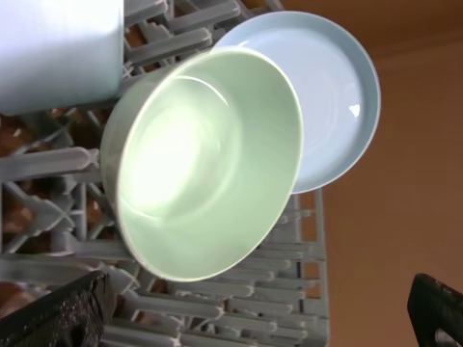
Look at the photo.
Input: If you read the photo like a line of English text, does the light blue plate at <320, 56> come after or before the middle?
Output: after
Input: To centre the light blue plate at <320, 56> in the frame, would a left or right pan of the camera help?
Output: right
